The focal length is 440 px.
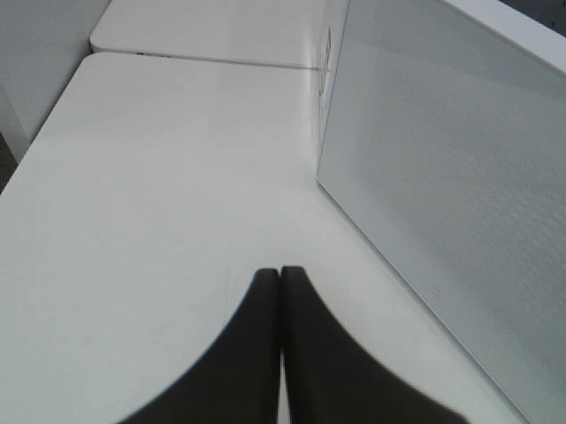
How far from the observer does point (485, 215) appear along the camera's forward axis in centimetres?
30.6

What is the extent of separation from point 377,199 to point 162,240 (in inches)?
8.56

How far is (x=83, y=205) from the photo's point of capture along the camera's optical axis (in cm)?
46.5

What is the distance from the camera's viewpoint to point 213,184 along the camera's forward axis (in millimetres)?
497

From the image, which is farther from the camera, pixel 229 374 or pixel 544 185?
pixel 544 185

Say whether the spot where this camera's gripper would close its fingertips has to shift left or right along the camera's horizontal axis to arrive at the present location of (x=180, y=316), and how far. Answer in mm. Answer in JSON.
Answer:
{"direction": "left", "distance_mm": 90}

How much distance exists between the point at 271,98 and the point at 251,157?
120mm

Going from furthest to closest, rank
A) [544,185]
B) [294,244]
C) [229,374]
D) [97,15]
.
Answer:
[97,15] → [294,244] → [544,185] → [229,374]

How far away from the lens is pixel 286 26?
73.1cm

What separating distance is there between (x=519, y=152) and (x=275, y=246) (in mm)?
248

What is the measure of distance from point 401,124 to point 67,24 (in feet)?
1.58

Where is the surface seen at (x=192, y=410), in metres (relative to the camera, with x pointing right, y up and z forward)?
(-0.012, -0.030, 0.061)

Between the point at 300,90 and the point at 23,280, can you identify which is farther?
the point at 300,90

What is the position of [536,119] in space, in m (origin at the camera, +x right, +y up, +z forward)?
(0.145, 0.042, 0.251)

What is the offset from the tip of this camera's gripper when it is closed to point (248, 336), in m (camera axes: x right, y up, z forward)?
(-0.006, 0.004, -0.037)

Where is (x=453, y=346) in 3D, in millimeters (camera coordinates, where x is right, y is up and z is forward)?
(152, -137, 391)

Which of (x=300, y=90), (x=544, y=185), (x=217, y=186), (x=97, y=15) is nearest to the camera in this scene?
(x=544, y=185)

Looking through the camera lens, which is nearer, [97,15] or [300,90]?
[300,90]

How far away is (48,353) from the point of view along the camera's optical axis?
14.33 inches

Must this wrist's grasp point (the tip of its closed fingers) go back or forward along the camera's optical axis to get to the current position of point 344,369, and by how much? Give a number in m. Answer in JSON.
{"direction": "back", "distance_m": 0.049}

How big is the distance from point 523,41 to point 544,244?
0.407 ft

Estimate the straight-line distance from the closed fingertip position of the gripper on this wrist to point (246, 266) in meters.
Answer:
0.31

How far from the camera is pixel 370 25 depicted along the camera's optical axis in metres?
0.34

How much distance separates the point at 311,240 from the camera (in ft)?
1.49

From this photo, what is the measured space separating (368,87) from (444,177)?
9.8cm

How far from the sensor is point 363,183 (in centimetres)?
41.8

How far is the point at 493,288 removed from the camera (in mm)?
326
